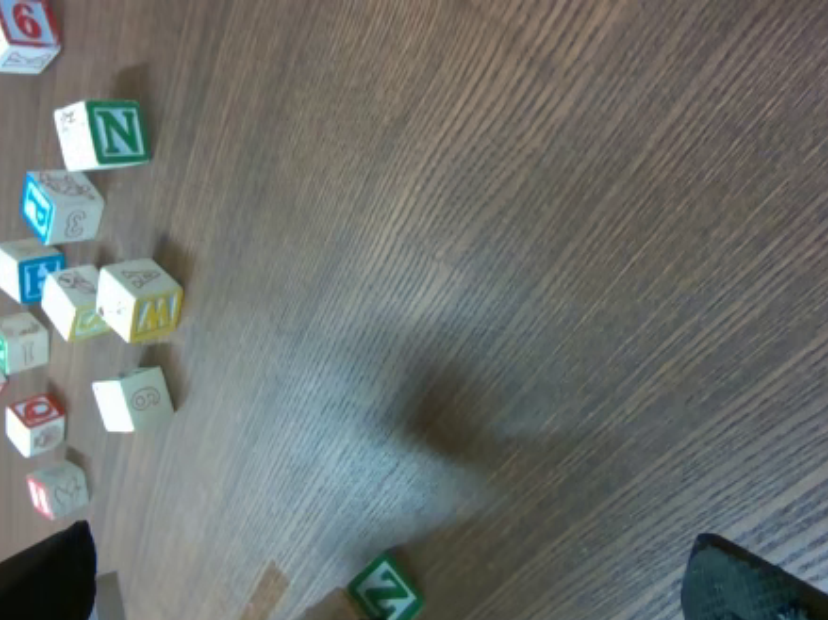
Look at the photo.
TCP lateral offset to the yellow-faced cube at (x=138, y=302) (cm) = left: 13
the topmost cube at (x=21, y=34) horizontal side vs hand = left
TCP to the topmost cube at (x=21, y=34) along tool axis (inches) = 11
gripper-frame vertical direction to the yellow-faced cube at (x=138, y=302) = down
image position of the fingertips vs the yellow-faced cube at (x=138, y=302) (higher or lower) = lower
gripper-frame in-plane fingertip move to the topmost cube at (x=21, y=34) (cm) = left: 19; up: 8
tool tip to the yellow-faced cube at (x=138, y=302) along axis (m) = 0.21
